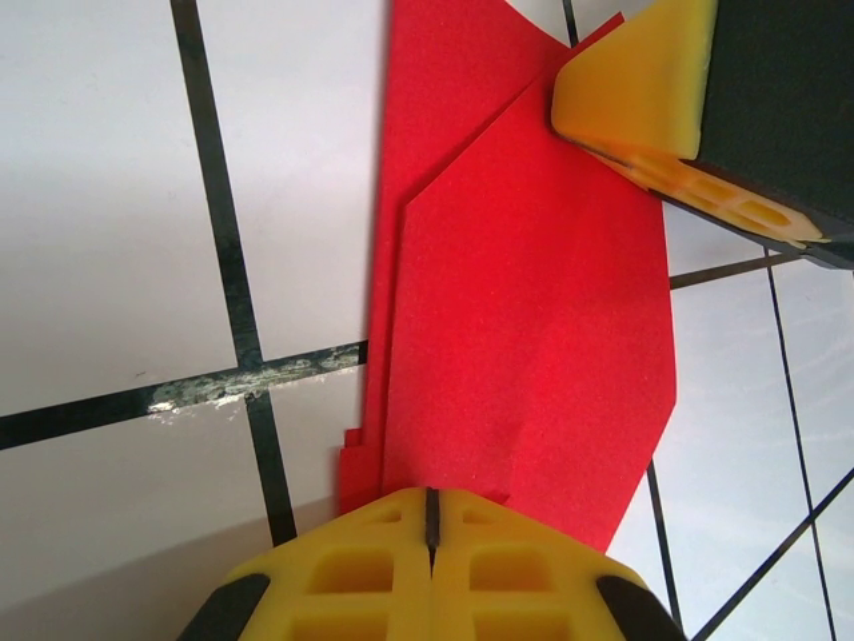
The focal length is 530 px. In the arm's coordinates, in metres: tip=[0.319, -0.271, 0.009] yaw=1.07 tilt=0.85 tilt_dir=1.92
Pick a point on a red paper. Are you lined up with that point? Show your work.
Red paper: at (531, 390)
Going straight down, the gripper lands at: (418, 511)
Offset right in the image ≈ 0.029 m
Offset up in the image ≈ 0.023 m
Image right, in the arm's axes = (cos(yaw), sin(yaw)) = (cos(1.07), sin(1.07)) = (0.480, 0.877)
Image up, in the arm's axes = (-sin(yaw), cos(yaw)) = (-0.877, 0.480)
Move = offset right × image right + offset up × image up = 0.029 × (0.480, 0.877) + 0.023 × (-0.877, 0.480) = (-0.006, 0.036) m
New position = tip + move = (0.319, -0.271) + (-0.006, 0.036) = (0.313, -0.235) m
Distance to move = √((-0.006)² + 0.036²) = 0.036 m
Lined up (within 0.02 m)? 0.036 ≥ 0.02, so no
